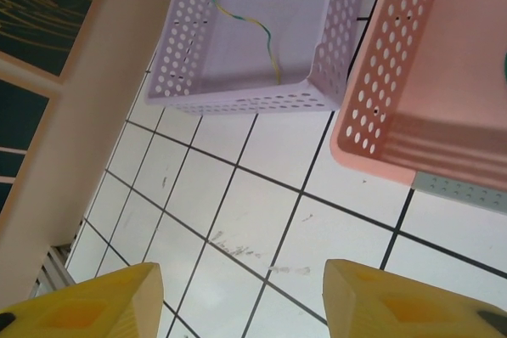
> is the pink basket seen at (x=425, y=108) more right than the gripper fingers
Return a boolean.
True
> Which way should I jog the tool to line it up with the lilac basket seen at (x=213, y=70), left or right?
Left
> Measured only along the gripper's pointing direction, how far away from the fingertips is the pink basket seen at (x=425, y=108)? A rough figure will do.
213 mm
> How far forward along the gripper's axis does the lilac basket seen at (x=213, y=70) sit relative to the gripper's fingertips? A rough figure will do.
434 mm
